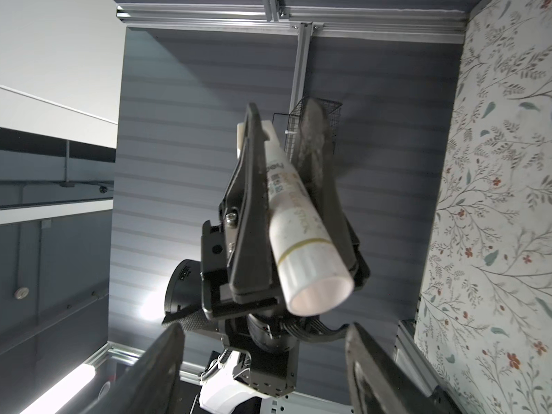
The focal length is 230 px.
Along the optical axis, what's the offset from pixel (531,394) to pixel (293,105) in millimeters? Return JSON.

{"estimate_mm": 333}

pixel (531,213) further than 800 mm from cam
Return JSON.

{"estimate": false}

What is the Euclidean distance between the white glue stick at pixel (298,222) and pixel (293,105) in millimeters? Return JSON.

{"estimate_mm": 618}

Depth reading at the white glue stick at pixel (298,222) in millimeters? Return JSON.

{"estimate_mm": 96}

